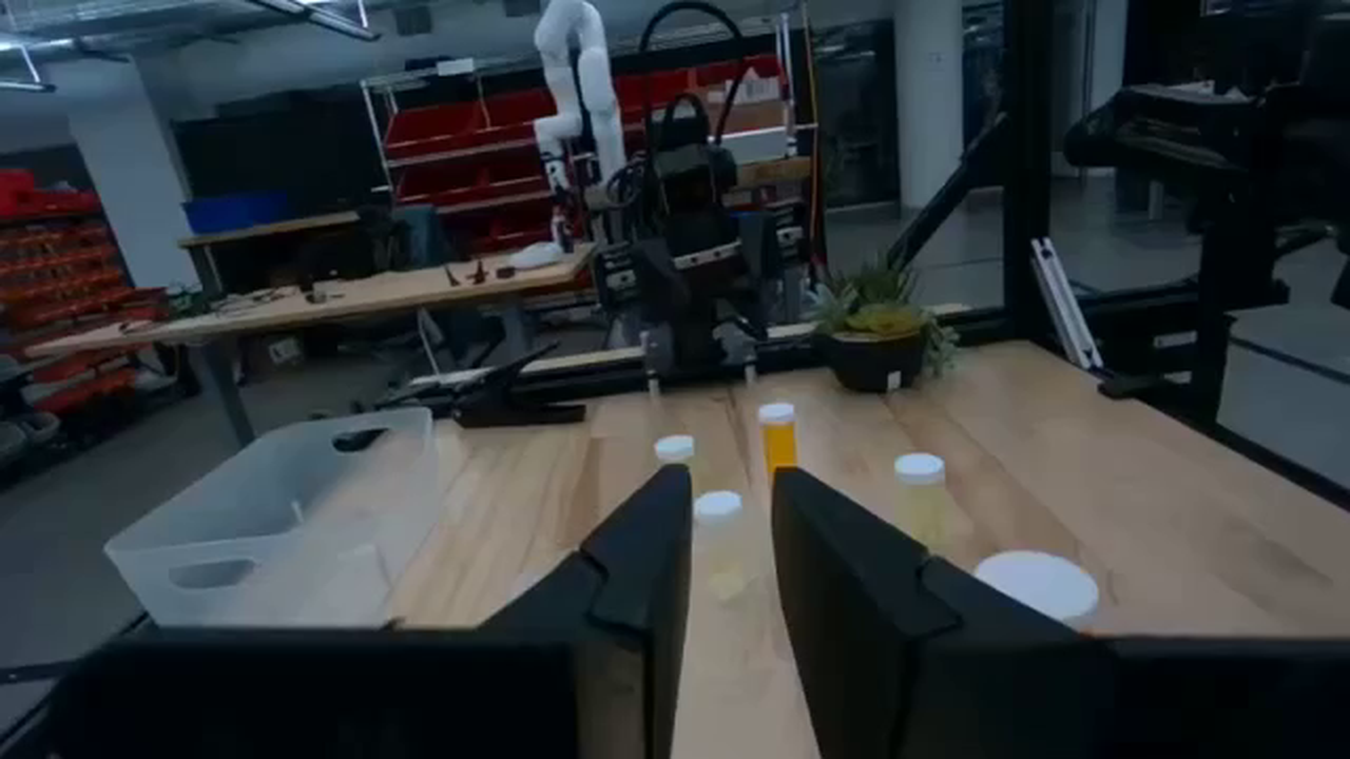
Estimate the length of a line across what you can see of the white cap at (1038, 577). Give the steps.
Actual span ≈ 4.2 cm
Edge pixels: (995, 556), (1095, 606)
Span in the image = √((1095 − 995)² + (606 − 556)²) = 112 px
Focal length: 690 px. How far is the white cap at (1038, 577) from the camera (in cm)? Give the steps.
Depth = focal length × actual span / span in the image = 690 × 4.2 / 112 = 25.9 cm
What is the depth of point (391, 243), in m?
3.52
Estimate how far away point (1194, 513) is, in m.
0.41
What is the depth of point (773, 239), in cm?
57.0
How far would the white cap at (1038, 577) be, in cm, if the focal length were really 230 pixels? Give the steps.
Depth = focal length × actual span / span in the image = 230 × 4.2 / 112 = 8.6 cm
